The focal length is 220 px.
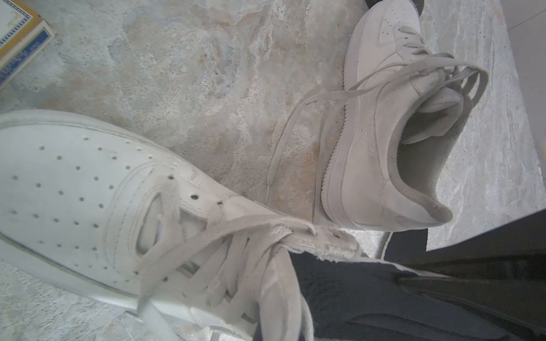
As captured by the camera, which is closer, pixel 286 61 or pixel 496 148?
pixel 286 61

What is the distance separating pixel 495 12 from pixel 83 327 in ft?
2.598

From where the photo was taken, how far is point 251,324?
94mm

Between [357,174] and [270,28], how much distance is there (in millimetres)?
174

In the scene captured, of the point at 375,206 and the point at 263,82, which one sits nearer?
the point at 375,206

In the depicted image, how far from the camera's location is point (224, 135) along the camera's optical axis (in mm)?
223

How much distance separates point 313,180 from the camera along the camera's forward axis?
25.4 cm

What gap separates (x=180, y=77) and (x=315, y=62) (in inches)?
6.02

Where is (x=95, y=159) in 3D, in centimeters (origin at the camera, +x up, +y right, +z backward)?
(0.7, -12.3, -15.7)

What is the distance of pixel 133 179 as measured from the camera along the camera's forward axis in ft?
0.494

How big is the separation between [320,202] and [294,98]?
0.115 m

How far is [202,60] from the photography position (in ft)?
0.718

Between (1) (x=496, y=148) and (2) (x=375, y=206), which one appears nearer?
(2) (x=375, y=206)

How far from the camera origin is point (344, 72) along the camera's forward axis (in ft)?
0.929

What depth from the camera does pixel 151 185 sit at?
0.484 ft

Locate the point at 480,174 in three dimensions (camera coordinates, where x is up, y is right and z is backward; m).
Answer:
(-0.007, 0.375, -0.391)

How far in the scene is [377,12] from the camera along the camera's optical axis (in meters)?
0.270
